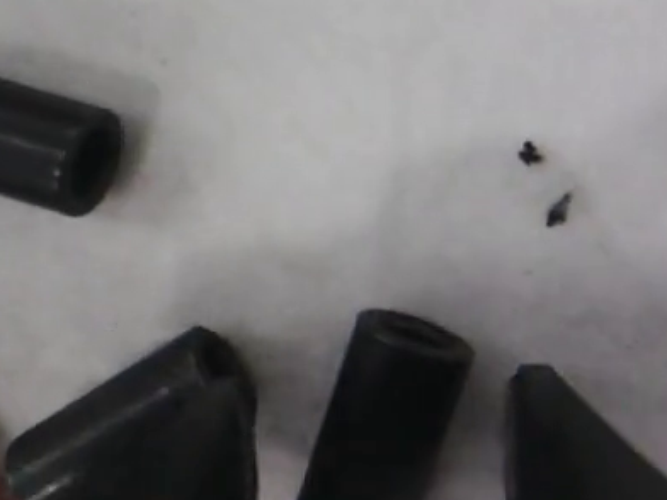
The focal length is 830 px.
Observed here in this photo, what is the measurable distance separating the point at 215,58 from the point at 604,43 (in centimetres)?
6.0

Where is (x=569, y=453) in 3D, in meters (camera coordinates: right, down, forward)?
(0.025, 0.021, 0.088)

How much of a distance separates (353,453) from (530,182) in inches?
1.85

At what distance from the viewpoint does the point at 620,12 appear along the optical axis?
0.119 m

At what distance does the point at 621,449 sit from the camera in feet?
0.288

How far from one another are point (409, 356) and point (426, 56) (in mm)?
45

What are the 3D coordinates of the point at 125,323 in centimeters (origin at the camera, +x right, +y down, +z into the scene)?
(-3.4, 1.2, 13.9)

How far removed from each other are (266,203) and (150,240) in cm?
2.0

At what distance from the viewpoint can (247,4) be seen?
130 mm

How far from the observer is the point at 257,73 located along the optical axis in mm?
131

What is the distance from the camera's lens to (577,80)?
0.121m

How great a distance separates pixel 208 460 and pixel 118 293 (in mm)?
57

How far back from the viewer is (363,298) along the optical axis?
0.131 meters

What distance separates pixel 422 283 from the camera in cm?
12.9

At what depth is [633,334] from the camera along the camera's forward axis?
12.3cm

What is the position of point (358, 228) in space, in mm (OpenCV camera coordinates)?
(4, -3, 130)

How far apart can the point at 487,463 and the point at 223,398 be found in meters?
0.049

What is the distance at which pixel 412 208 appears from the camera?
0.128 meters
